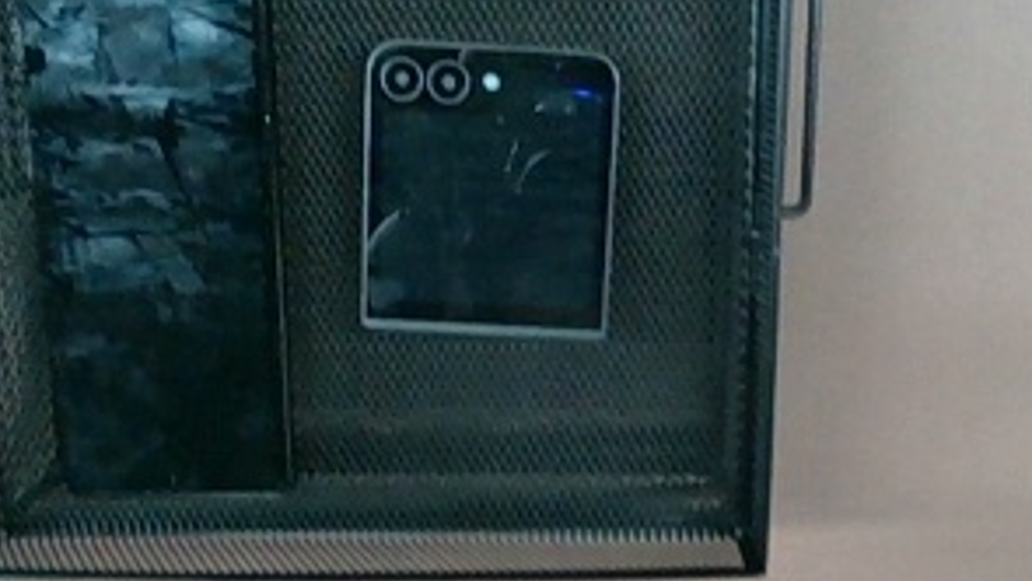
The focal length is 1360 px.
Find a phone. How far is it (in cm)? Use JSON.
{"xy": [495, 141], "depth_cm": 38.4}
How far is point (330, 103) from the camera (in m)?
0.392
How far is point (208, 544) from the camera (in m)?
0.413
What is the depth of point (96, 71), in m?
0.385
